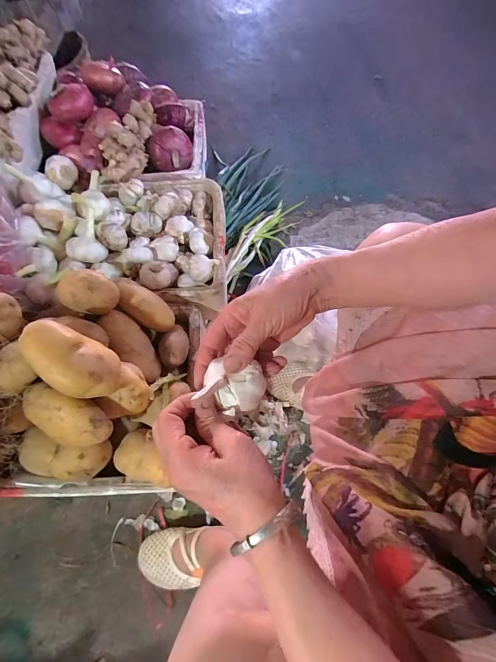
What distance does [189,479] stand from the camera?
234mm

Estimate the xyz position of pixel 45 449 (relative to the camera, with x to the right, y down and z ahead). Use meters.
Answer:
(-0.280, 0.163, 0.443)

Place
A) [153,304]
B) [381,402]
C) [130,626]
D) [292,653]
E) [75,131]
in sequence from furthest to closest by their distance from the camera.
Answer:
[75,131] > [130,626] > [153,304] > [381,402] > [292,653]

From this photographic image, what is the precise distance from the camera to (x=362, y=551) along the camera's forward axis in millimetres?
271

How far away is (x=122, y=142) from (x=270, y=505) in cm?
69.9

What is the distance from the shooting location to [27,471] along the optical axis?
454mm

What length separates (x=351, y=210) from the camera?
992 millimetres

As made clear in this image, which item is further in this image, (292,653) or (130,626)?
(130,626)

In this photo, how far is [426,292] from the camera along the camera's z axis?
1.015ft

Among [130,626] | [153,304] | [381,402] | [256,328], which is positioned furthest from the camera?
[130,626]

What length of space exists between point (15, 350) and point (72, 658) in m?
0.600

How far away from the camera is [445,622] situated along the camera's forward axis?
234 millimetres

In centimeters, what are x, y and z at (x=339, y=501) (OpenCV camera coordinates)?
(8.7, 16.3, 30.8)

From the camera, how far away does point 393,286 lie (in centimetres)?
31.2

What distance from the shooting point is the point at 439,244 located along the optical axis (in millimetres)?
302

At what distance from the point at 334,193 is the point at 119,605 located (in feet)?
3.851

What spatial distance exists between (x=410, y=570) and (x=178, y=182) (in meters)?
0.731

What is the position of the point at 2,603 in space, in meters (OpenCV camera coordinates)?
(-0.479, 0.530, 0.625)

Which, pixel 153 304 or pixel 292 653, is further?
pixel 153 304

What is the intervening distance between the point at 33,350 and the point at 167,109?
643mm

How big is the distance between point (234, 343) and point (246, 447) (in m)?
0.091

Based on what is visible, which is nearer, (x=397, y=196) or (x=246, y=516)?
(x=246, y=516)

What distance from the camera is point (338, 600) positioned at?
0.215m
